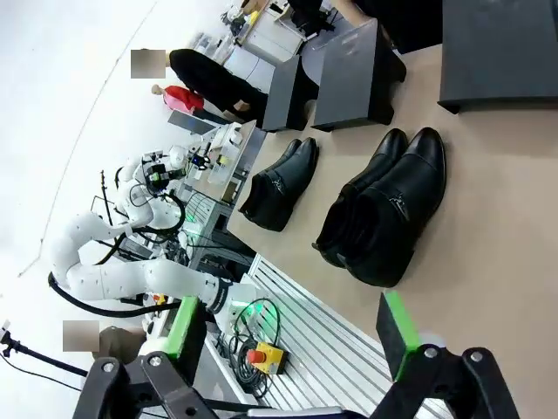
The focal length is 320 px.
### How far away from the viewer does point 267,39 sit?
It's 3.766 meters away.

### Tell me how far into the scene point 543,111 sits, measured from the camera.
Around 0.316 meters.

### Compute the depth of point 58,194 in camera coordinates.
That's 4.272 meters.

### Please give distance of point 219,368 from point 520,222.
Looks like 1.007 meters.

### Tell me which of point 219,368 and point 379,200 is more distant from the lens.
Point 219,368 is further.

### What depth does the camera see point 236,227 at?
Maybe 1.141 meters.

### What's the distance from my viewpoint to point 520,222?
0.316 meters from the camera.

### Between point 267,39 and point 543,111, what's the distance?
Around 4.125 meters, point to point.

